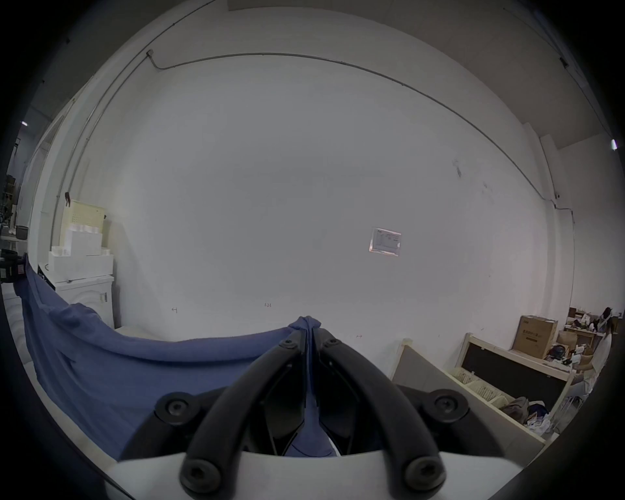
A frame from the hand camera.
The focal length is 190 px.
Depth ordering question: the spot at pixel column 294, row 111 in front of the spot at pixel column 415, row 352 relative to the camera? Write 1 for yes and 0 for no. 0
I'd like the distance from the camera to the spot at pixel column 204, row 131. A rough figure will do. 103cm.
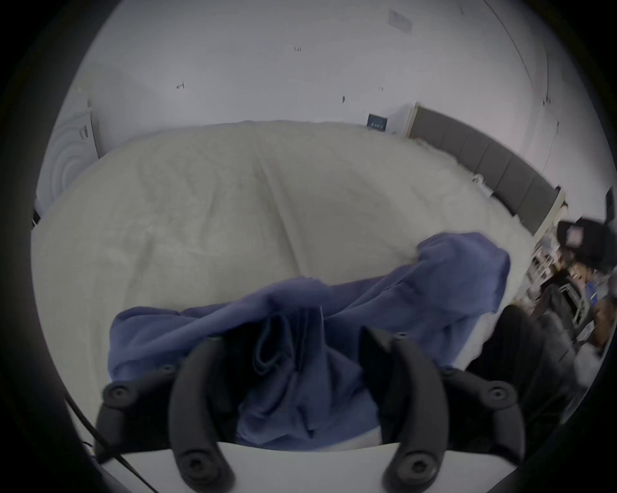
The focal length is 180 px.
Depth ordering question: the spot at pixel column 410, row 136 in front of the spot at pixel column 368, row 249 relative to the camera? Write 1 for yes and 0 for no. 0
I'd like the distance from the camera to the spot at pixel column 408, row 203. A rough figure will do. 33cm.
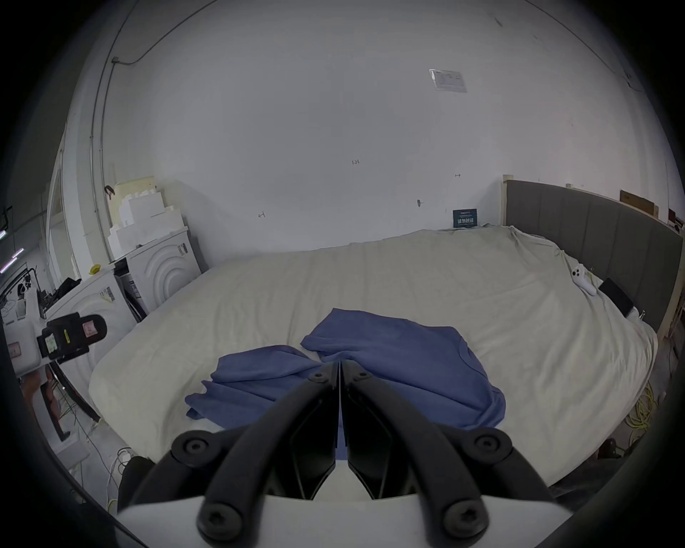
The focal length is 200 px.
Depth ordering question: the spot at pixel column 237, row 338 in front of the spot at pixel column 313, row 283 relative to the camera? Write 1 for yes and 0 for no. 1
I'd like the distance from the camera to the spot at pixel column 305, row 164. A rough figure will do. 108cm.
